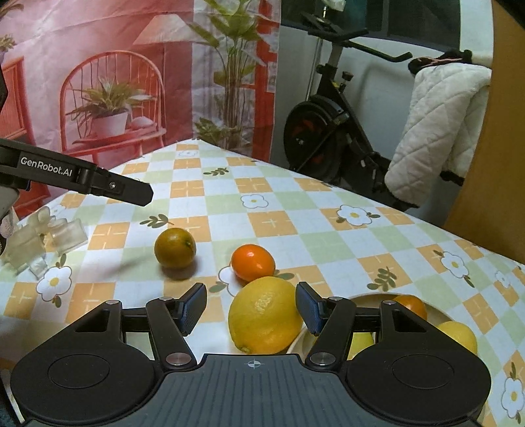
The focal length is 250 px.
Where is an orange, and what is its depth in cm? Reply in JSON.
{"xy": [252, 263], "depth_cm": 22.9}
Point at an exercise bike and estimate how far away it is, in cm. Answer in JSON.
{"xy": [327, 144], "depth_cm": 114.1}
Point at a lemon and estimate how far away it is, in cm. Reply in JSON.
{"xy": [265, 321], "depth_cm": 16.2}
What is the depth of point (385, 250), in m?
0.294
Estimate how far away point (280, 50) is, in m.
1.192
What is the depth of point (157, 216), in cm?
32.8
